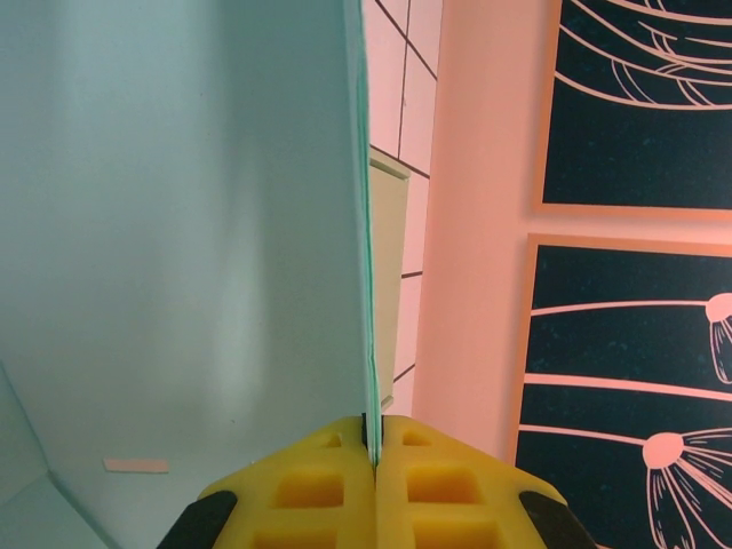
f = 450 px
Looking through the camera, the point at x=553, y=138 is about 0.460 m away.
From where the picture was taken, the point at x=588, y=291 is about 0.456 m away.
In camera coordinates, the point at x=467, y=92 has a depth of 0.487 m.
Relative to the camera, the point at x=515, y=301 sits at a depth of 0.483 m.
